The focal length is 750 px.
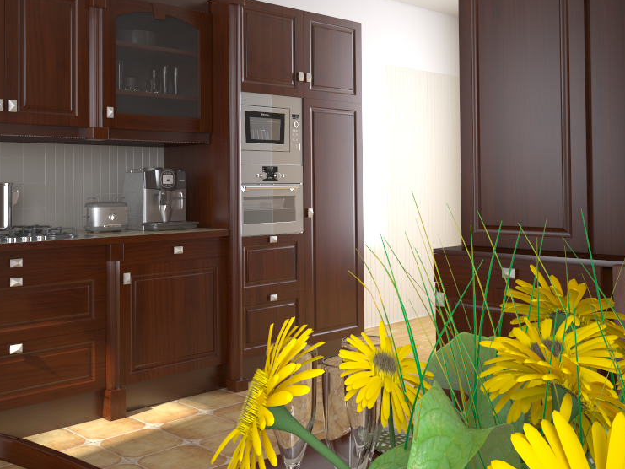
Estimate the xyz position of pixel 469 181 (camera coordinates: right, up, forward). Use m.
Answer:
(0.60, 0.20, 2.85)

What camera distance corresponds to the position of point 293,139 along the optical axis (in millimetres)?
4141

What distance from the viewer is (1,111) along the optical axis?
309cm

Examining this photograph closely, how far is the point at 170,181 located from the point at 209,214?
10.8 inches

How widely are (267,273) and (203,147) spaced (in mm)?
760

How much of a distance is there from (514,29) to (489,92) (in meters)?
0.24

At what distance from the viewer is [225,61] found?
377 centimetres

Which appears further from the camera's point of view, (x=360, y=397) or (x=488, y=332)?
(x=488, y=332)

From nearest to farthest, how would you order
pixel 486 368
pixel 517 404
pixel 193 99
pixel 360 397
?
1. pixel 517 404
2. pixel 360 397
3. pixel 486 368
4. pixel 193 99

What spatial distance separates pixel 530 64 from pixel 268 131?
171 cm

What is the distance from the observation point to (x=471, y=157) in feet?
9.30

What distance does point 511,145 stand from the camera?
8.88ft

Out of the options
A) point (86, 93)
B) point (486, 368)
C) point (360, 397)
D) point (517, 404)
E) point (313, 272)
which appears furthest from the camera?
point (313, 272)

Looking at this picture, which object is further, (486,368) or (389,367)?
(486,368)

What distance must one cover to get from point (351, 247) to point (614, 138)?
221 centimetres

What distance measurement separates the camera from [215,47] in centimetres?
383

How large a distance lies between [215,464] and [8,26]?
198 cm

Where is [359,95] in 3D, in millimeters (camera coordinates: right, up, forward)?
(289, 846, 4502)

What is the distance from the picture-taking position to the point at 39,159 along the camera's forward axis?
3.70 meters

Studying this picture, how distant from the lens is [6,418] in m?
3.10

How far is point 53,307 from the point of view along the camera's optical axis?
3187 millimetres

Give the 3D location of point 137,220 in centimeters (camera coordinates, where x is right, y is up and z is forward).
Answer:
(-89, 7, 378)

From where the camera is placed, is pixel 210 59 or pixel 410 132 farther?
pixel 410 132
